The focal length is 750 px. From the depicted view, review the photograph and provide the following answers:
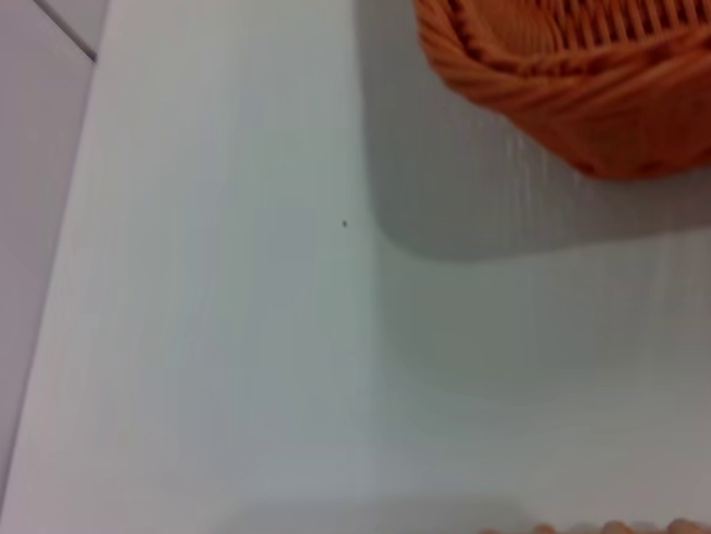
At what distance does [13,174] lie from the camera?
295 millimetres

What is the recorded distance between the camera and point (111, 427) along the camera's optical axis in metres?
0.28

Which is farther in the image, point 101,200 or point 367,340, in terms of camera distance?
point 101,200

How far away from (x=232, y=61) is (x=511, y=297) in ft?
0.53

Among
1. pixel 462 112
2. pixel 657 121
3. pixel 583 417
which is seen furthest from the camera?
pixel 462 112

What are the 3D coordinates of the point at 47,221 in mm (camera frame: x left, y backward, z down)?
(126, -311, -19)

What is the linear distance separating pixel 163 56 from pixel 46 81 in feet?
0.17

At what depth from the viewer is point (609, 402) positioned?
0.756 feet

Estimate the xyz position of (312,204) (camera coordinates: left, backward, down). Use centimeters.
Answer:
(1.6, -28.6, -2.4)

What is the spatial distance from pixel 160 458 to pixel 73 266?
0.09 meters

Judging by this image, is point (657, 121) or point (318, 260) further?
point (318, 260)

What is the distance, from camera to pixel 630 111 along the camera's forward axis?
17.0 cm

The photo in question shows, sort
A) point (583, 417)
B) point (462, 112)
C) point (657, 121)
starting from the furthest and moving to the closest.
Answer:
point (462, 112) → point (583, 417) → point (657, 121)

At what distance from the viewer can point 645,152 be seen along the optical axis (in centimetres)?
21.5

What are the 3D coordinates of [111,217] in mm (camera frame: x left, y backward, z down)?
(101, -312, -20)

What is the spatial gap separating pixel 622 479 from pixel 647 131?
100mm

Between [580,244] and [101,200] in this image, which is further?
[101,200]

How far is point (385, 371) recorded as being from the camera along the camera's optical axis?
10.01 inches

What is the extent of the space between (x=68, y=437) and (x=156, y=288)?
0.06 meters

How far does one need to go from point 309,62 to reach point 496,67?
0.494 feet

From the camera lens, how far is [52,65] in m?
0.32

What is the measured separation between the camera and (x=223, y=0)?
13.26 inches

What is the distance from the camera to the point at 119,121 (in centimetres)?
33.0
